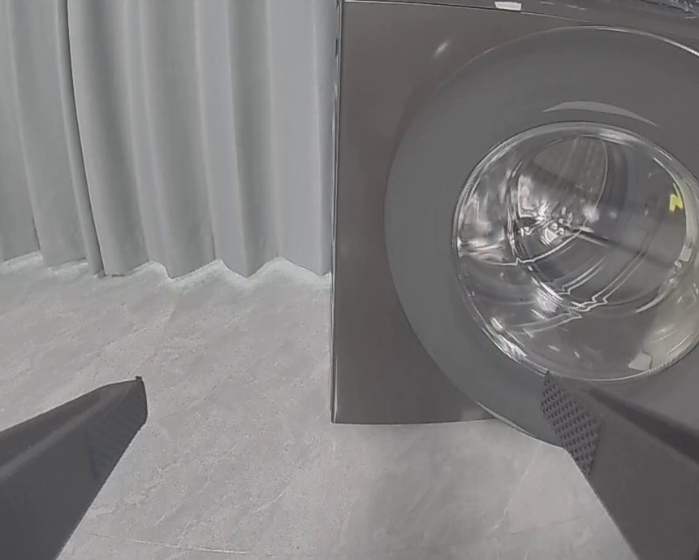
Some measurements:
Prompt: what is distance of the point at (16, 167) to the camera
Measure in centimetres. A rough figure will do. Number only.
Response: 99

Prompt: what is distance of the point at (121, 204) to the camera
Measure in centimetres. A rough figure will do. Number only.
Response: 107

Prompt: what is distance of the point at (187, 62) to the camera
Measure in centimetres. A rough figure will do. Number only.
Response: 91

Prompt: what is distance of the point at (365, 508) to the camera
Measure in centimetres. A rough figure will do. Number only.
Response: 68

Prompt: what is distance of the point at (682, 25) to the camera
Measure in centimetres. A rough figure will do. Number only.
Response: 42

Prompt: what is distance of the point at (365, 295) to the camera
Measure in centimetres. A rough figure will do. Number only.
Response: 63

